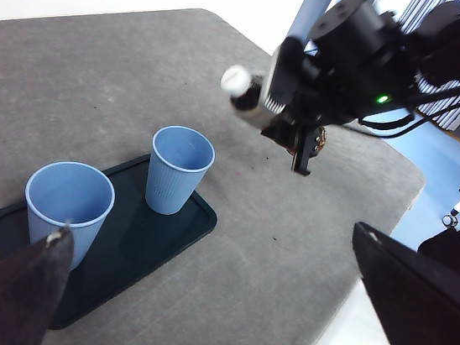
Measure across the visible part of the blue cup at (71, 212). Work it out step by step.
Actual span ≈ 8.0 cm
Opposite edges: (26, 186), (99, 228)
Apparent span = √((99 - 26)² + (228 - 186)²) = 84 px
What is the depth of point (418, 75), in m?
0.37
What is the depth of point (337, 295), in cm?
55.3
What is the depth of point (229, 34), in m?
1.09
